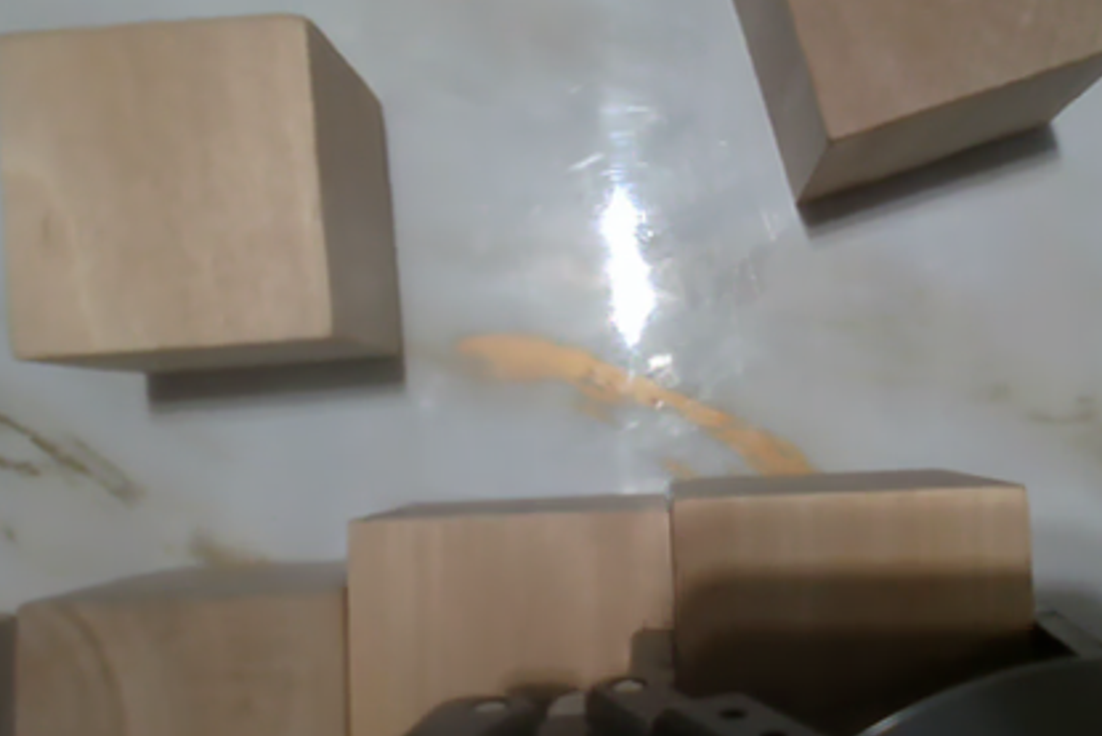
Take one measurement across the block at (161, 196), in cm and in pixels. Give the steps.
Actual size ≈ 7.7 cm
Edges: (5, 206), (390, 182)
Apparent size = sqrt((390 - 5)^2 + (206 - 182)^2) = 386 px
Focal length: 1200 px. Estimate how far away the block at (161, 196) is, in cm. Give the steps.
Distance from the camera = focal length * actual size / apparent size = 1200 * 7.7 / 386 = 23.9 cm
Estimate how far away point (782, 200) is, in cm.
27.6
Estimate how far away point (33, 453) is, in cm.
27.6
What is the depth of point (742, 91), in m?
0.277
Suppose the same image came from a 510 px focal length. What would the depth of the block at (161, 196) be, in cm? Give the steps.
Distance from the camera = focal length * actual size / apparent size = 510 * 7.7 / 386 = 10.2 cm
